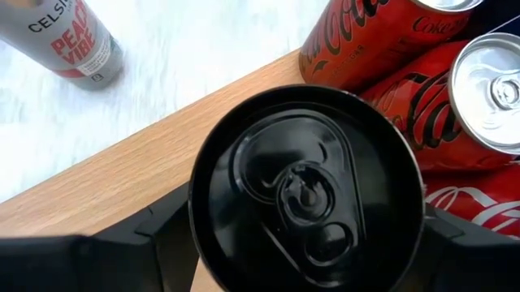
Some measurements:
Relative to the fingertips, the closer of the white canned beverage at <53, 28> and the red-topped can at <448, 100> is the red-topped can.
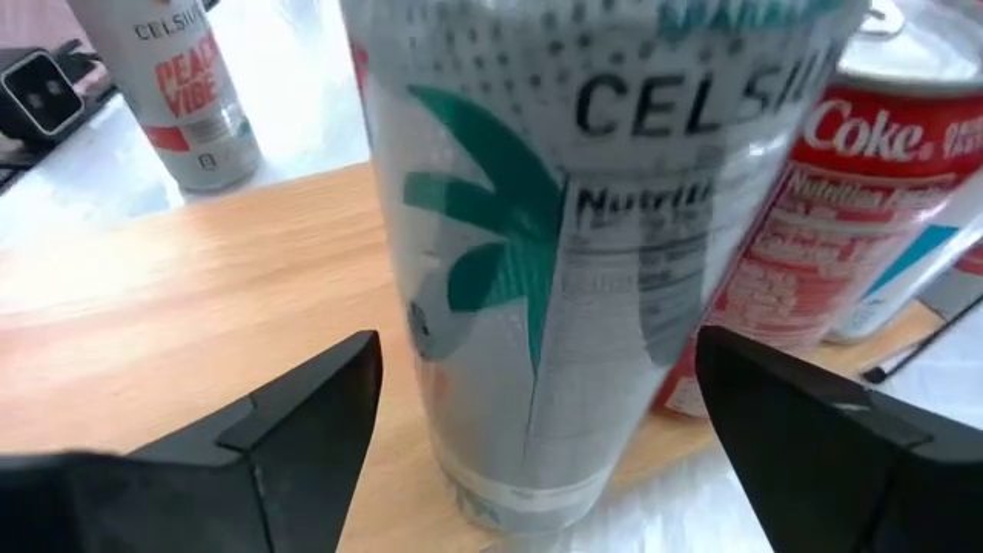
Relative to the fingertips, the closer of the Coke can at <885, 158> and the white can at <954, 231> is the Coke can.
